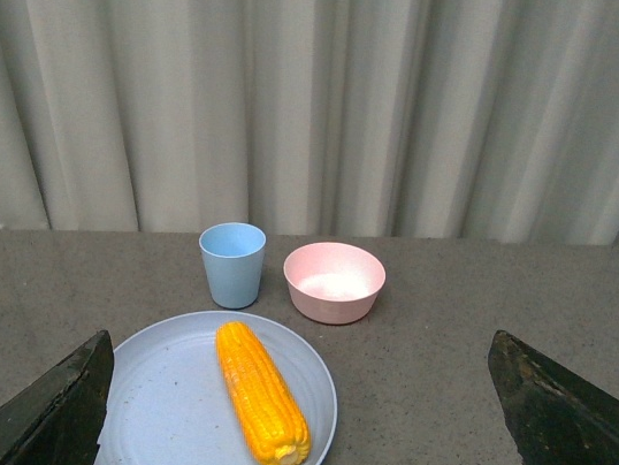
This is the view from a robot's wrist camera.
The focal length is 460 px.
1. Suppose the robot wants the plate at <173, 452> to leave its view as fast as possible. Should it rotate the camera left or right?
right
2. Pushed sideways the long way to the frame's border, which border does the plate at <173, 452> hit, right or left?
right
